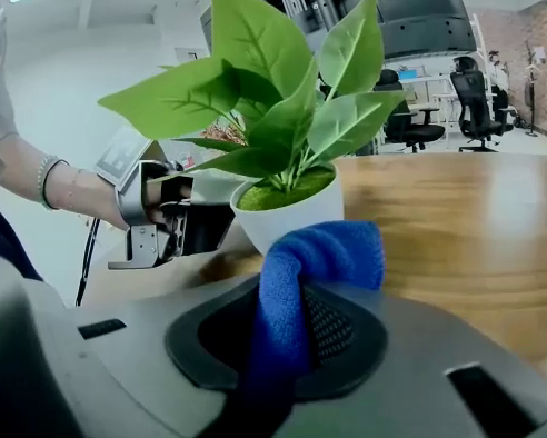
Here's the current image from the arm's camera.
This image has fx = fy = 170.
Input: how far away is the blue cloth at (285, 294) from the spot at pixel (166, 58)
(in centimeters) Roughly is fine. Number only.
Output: 231
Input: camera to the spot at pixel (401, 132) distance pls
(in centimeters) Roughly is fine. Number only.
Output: 122
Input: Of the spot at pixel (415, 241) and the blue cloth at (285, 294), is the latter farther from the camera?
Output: No
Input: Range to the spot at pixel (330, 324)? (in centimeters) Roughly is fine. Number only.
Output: 7
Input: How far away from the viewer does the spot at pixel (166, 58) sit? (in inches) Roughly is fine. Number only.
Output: 44
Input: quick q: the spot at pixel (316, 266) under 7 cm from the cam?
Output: No
